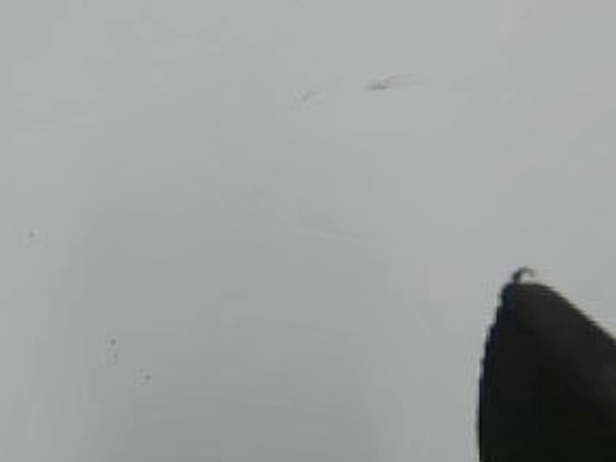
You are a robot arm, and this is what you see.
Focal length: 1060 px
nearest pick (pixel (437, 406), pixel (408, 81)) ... pixel (437, 406)
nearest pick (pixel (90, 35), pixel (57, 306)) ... pixel (57, 306)
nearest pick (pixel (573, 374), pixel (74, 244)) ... pixel (573, 374)
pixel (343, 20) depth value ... 17.2 inches
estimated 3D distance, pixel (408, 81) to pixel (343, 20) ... 1.5 inches
